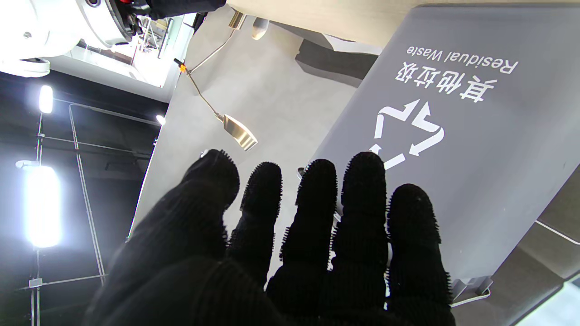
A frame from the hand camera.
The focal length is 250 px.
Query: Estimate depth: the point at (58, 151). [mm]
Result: 3620 millimetres
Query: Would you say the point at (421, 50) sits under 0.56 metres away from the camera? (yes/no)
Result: yes
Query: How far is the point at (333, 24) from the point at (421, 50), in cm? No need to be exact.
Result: 28 centimetres
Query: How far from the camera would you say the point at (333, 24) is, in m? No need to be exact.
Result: 0.48 metres
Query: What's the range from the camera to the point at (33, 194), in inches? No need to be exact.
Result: 107 inches
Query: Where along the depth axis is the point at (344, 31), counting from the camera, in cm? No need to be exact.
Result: 49 centimetres
